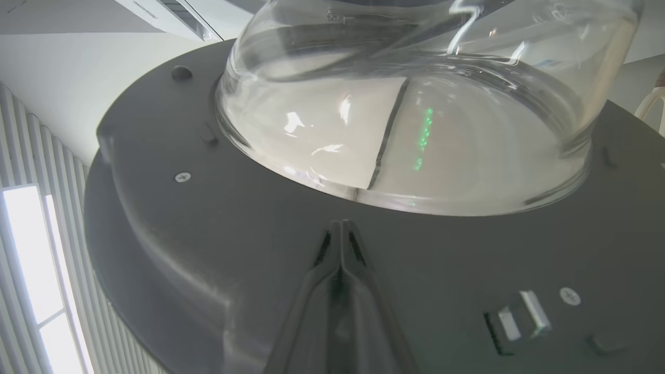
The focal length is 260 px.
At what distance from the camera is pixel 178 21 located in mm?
368
